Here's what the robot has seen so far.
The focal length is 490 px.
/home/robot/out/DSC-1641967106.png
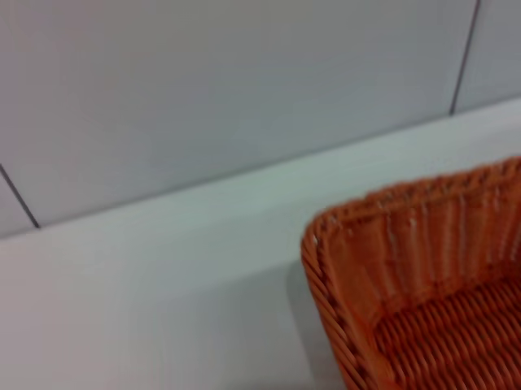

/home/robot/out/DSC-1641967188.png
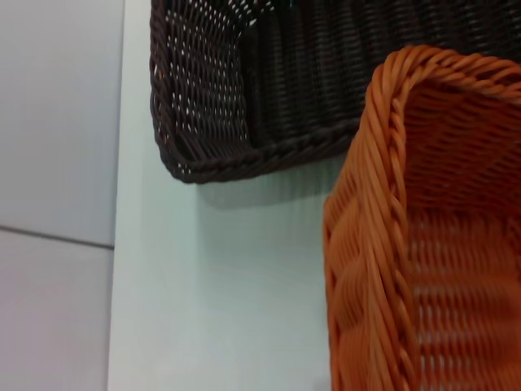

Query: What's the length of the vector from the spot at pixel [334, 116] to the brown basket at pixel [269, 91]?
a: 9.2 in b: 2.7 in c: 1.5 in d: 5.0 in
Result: b: 2.7 in
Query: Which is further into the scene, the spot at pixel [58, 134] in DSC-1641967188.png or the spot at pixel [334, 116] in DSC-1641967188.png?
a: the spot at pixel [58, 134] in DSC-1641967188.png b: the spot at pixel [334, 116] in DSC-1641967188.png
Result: a: the spot at pixel [58, 134] in DSC-1641967188.png
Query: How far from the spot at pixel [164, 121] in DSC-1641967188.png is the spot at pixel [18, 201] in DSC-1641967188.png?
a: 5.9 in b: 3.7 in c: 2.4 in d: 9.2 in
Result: a: 5.9 in
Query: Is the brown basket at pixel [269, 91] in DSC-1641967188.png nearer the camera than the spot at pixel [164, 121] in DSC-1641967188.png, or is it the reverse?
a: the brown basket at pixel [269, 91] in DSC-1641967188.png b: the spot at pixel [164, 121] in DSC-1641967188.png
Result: b: the spot at pixel [164, 121] in DSC-1641967188.png
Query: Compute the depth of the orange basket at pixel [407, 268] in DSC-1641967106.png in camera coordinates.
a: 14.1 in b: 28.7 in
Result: a: 14.1 in
